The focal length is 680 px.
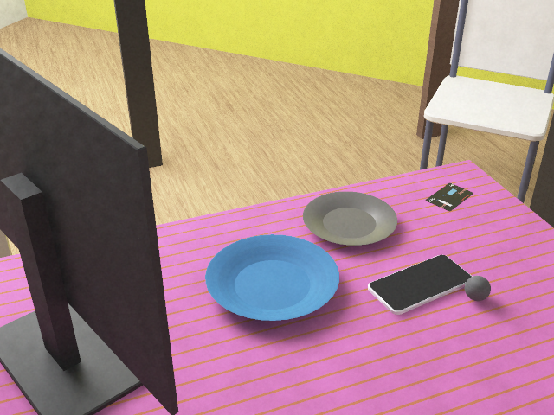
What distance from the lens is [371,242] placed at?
1.12 meters

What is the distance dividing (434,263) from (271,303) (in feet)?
0.91

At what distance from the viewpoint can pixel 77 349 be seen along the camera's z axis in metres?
0.90

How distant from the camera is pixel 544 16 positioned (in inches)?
99.71

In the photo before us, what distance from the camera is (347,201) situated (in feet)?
4.05

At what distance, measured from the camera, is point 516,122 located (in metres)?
2.45

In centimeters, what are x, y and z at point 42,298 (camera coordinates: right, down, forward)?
(-28.7, 11.2, 83.5)

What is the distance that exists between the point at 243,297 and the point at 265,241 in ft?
0.42

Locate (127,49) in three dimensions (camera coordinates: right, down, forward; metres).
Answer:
(-0.604, -0.639, 2.749)

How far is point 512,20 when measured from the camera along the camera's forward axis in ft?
8.49

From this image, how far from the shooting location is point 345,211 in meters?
1.22

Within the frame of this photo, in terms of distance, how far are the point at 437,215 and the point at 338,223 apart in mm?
183

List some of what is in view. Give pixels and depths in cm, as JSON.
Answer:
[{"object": "plate", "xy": [272, 277], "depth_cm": 106.2}, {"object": "card", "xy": [449, 196], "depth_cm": 126.4}, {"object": "monitor", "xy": [61, 229], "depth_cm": 76.0}]

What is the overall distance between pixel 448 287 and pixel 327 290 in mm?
189

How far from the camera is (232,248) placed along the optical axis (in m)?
1.10

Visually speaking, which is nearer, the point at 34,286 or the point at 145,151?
the point at 145,151

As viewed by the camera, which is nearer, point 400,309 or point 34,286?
point 34,286

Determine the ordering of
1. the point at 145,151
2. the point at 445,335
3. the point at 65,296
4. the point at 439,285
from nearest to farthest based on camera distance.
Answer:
the point at 145,151
the point at 65,296
the point at 445,335
the point at 439,285
